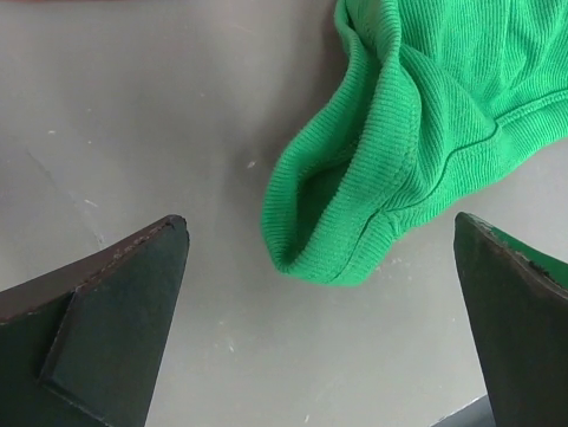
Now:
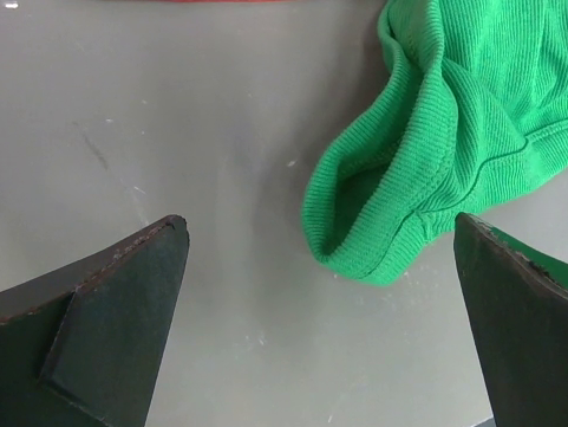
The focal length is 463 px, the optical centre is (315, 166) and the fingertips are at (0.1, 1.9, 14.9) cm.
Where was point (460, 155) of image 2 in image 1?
[425, 149]
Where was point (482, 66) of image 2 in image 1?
[446, 52]
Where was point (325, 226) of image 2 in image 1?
[286, 232]
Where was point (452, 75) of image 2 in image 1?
[414, 63]
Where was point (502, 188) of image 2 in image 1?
[472, 178]
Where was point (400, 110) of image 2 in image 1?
[359, 106]
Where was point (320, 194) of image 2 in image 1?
[279, 199]
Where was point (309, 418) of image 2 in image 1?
[286, 419]
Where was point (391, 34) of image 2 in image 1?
[349, 23]
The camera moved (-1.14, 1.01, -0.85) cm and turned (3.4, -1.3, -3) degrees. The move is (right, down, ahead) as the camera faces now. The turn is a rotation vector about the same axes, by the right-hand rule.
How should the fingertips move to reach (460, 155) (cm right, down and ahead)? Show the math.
Same point in image 1: (425, 149)
Lens distortion: small
Without the rotation = (425, 149) rotated by (-3.4, 1.3, 3) degrees = (436, 183)
Disparity in y = 183 − 155 = 28 px
Pixels from centre = 183 − 166 = 17 px
Depth = (focal length × move down − pixels from centre × move ahead) ÷ disparity = (463 × 1.01 − 17 × (-0.85)) ÷ 28 = (467.63 − (-14.45)) ÷ 28 = 482.08 ÷ 28 = 17.2 cm
Right of the camera = (x − centre x) × depth ÷ focal length = (460 − 315) × 17.2 ÷ 463 = 5.4 cm
Down from the camera = (y − centre y) × depth ÷ focal length = (155 − 166) × 17.2 ÷ 463 = -0.4 cm
Offset = (right, down, depth) − fingertips = (5.4, -0.4, 17.2) − (0.1, 1.9, 14.9) = (5.3, -2.3, 2.3) cm
Between the fingers? no
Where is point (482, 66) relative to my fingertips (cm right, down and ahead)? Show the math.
Same point in image 1: (446, 52)
Lens distortion: small
Without the rotation = (446, 52) rotated by (-3.4, 1.3, 3) degrees = (461, 87)
Disparity in x = 461 − 482 = -21 px
Pixels from centre = 461 − 315 = 146 px
Depth = (focal length × move right − pixels from centre × move ahead) ÷ disparity = (463 × (-1.14) − 146 × (-0.85)) ÷ (-21) = (-527.82 − (-124.1)) ÷ (-21) = -403.72 ÷ (-21) = 19.2 cm
Right of the camera = (x − centre x) × depth ÷ focal length = (482 − 315) × 19.2 ÷ 463 = 6.9 cm
Down from the camera = (y − centre y) × depth ÷ focal length = (66 − 166) × 19.2 ÷ 463 = -4.1 cm
Offset = (right, down, depth) − fingertips = (6.9, -4.1, 19.2) − (0.1, 1.9, 14.9) = (6.8, -6.0, 4.3) cm
Between the fingers? no
